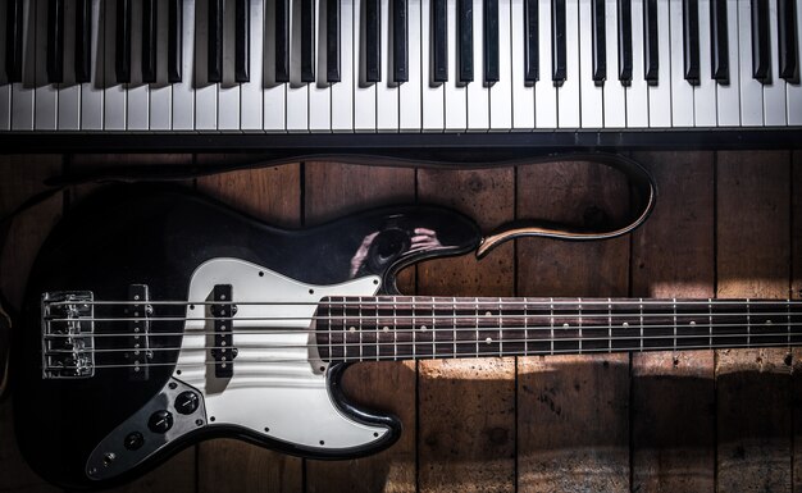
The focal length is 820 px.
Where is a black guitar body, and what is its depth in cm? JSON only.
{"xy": [167, 270], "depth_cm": 83.8}
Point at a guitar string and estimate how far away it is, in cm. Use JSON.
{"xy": [427, 318], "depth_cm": 85.2}
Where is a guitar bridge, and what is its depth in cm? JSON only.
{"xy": [68, 334], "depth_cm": 81.9}
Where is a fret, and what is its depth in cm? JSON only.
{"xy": [551, 323], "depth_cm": 85.5}
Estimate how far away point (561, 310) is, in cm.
86.0
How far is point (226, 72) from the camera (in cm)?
78.2
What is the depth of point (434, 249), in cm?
85.0
